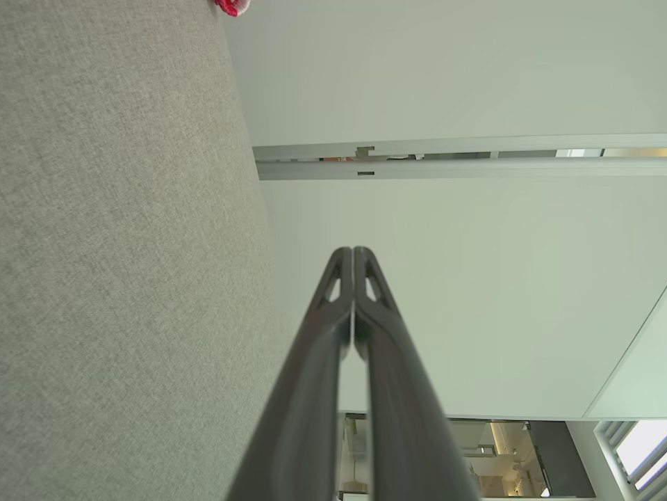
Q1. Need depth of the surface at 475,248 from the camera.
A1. 779 mm

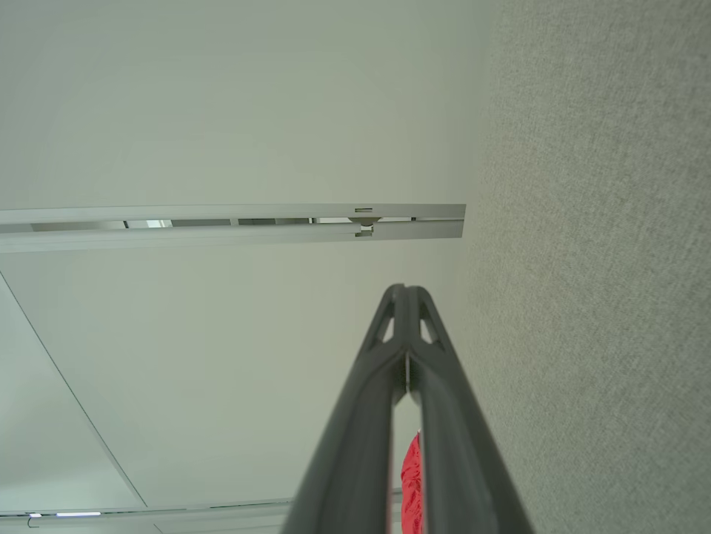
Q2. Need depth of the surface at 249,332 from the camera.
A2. 749 mm

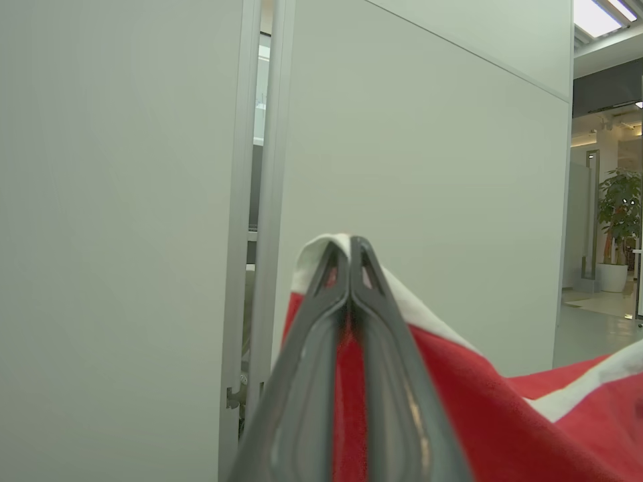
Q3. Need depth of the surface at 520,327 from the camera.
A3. 928 mm

